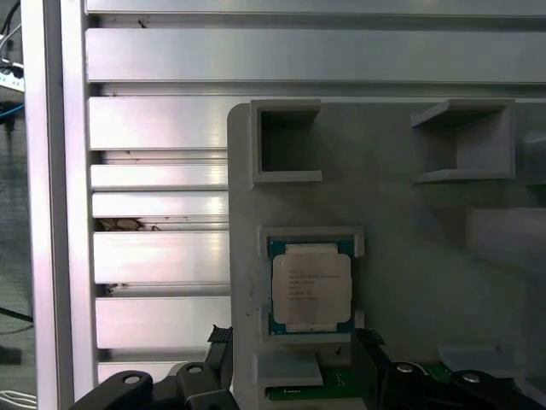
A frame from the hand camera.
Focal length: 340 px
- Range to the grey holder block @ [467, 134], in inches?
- 7.3 inches.
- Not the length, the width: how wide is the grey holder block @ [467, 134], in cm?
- 4.7 centimeters.
